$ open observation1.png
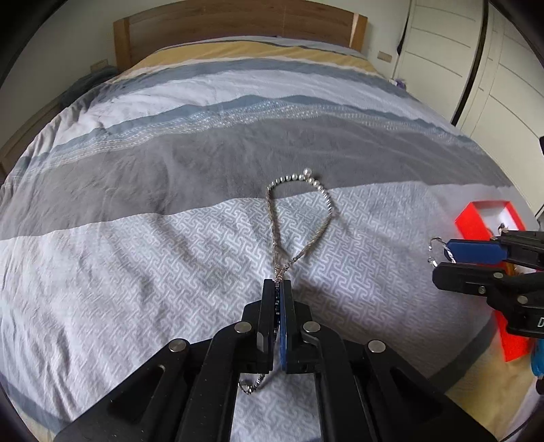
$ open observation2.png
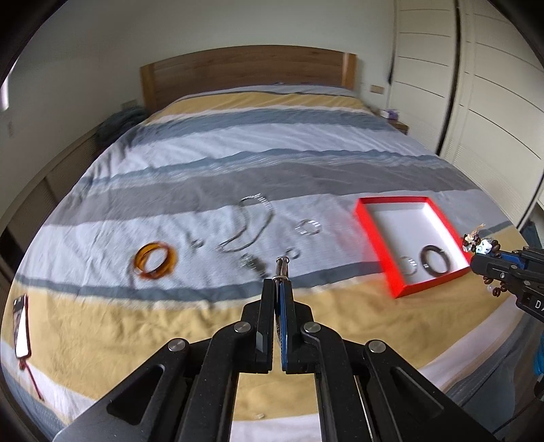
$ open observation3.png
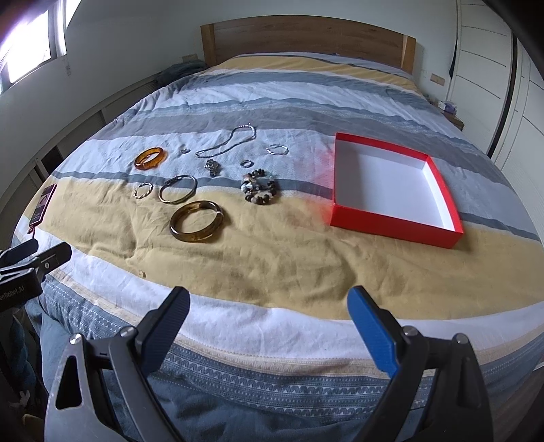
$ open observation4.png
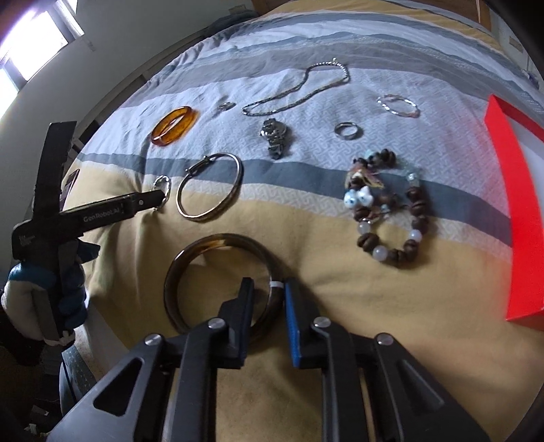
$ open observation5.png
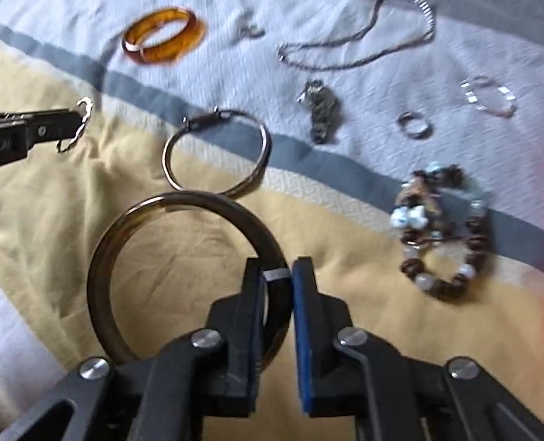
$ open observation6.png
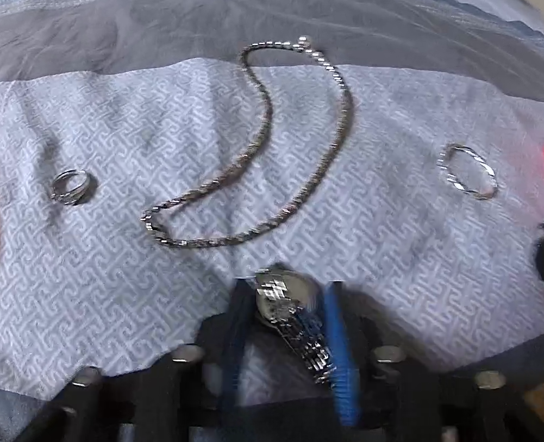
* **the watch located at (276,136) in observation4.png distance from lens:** 16.5cm
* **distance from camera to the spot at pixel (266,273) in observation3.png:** 21.9cm
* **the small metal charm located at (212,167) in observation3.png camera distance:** 34.6cm
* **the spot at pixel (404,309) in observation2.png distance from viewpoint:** 24.9cm
